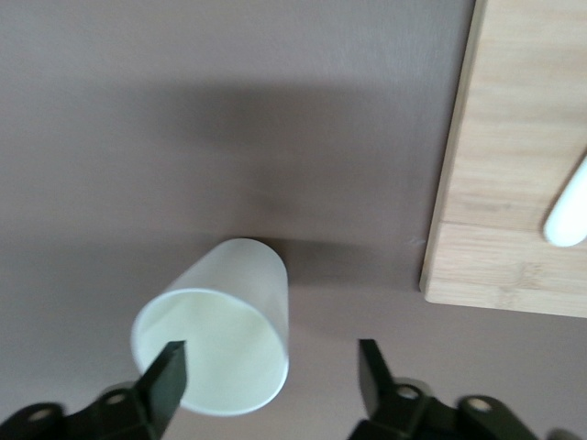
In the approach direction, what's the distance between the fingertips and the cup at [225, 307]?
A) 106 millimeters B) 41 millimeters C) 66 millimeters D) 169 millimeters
C)
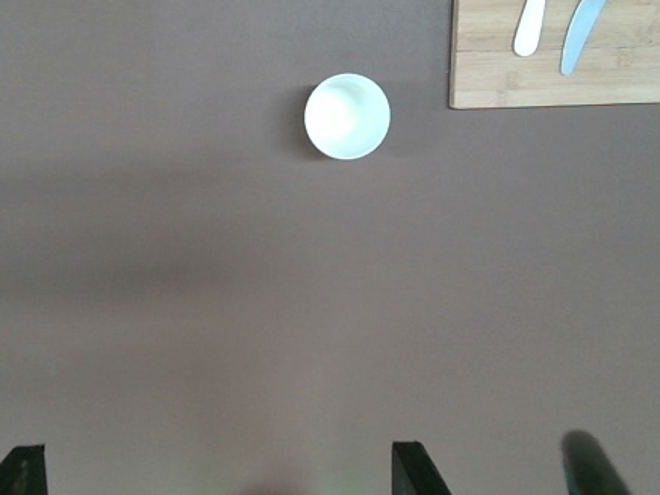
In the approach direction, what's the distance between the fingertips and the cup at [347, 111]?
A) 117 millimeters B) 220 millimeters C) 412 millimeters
C)
